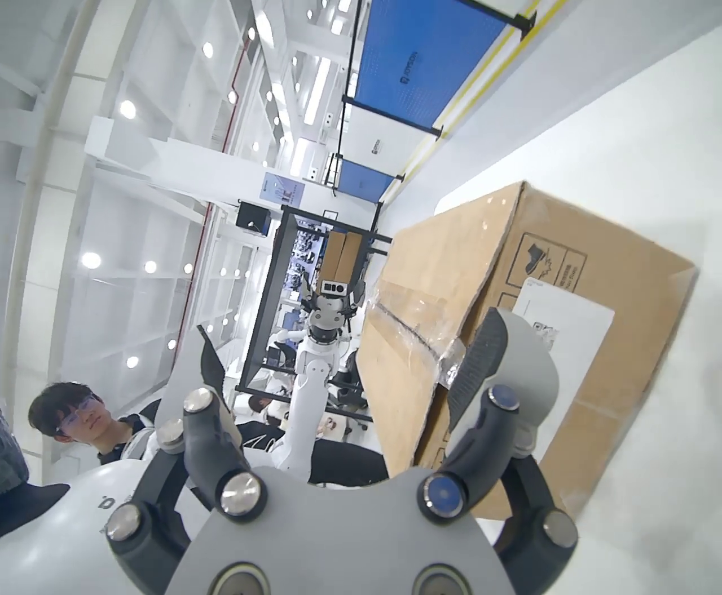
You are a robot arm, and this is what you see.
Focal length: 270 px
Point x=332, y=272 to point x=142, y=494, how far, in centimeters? 108.5
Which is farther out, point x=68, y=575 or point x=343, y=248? point x=343, y=248
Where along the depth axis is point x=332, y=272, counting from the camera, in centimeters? 113.6
